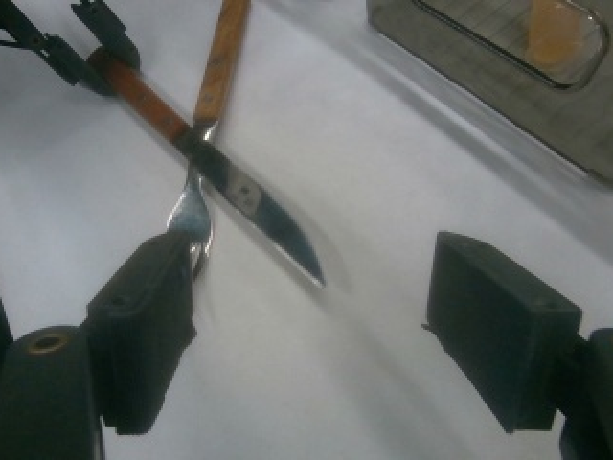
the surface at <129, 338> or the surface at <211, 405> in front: the surface at <129, 338>
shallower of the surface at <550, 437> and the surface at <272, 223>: the surface at <550, 437>
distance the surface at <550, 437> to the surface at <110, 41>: 269 mm
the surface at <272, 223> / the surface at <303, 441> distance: 89 mm
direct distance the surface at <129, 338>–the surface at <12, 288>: 178 mm
